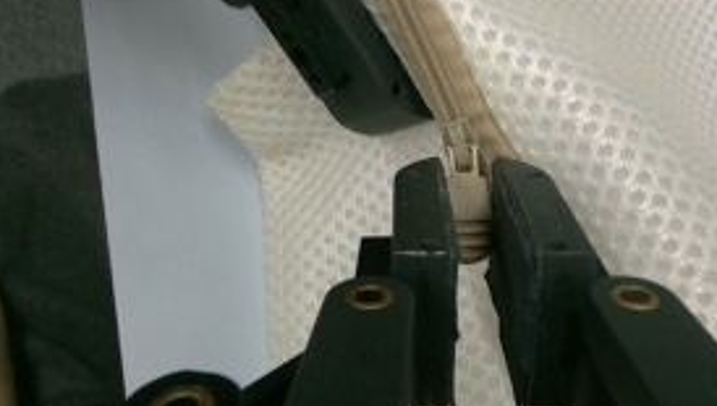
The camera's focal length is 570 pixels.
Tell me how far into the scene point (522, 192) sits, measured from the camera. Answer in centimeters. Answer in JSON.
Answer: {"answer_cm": 8.7}
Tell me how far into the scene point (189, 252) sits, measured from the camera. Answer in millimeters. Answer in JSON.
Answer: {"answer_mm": 166}
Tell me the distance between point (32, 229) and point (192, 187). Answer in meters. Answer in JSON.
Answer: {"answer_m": 0.120}
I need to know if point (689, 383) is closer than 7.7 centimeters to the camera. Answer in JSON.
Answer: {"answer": true}
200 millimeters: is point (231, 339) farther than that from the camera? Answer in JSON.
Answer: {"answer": false}
